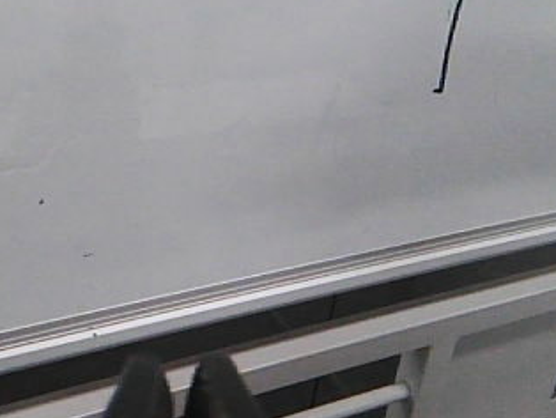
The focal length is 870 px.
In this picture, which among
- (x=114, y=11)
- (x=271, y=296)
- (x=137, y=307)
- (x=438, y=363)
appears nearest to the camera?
(x=114, y=11)

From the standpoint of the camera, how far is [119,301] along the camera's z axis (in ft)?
1.235

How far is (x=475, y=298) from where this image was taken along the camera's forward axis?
0.523 metres

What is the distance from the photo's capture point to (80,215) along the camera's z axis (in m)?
0.341

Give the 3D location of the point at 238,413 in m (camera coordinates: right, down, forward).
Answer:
(-0.004, 0.022, 0.096)

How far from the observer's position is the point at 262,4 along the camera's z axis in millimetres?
336

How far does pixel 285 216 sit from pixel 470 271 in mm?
158

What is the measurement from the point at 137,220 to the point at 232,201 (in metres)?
0.045

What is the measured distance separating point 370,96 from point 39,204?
154 millimetres

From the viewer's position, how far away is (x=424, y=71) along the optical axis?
1.316 feet

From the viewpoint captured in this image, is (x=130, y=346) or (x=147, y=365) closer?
(x=147, y=365)

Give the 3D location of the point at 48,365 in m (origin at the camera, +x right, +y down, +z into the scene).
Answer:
(-0.099, 0.068, 0.375)

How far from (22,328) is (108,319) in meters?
0.039

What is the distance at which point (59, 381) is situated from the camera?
39.1cm

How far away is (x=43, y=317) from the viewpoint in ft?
1.178

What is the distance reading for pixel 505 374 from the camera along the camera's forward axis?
0.590 m

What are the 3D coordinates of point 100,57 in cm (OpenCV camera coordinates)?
(-6.4, -5.5, 31.0)

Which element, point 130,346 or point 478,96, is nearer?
point 130,346

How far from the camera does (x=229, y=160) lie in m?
0.367

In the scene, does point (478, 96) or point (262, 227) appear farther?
point (478, 96)

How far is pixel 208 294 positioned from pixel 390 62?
0.433 feet

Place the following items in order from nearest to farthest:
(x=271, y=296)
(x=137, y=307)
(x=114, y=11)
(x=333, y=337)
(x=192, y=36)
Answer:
(x=114, y=11)
(x=192, y=36)
(x=137, y=307)
(x=271, y=296)
(x=333, y=337)

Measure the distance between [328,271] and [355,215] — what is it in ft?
0.107
